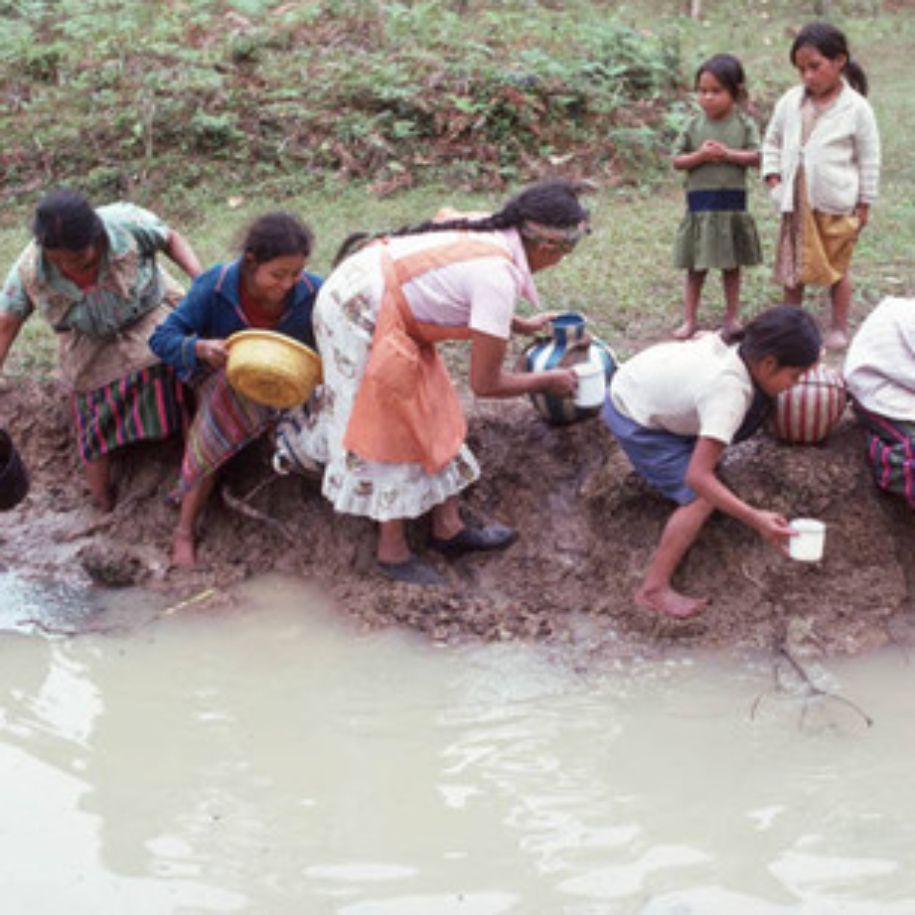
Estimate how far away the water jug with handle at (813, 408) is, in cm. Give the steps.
Endpoints: (771, 432), (839, 372)
True size ~ 30.3 cm
Size in the image = sqrt((839 - 771)**2 + (432 - 372)**2) = 91 px
Focal length ~ 1250 px
Distance = focal length * true size / size in the image = 1250 * 30.3 / 91 = 416.2 cm
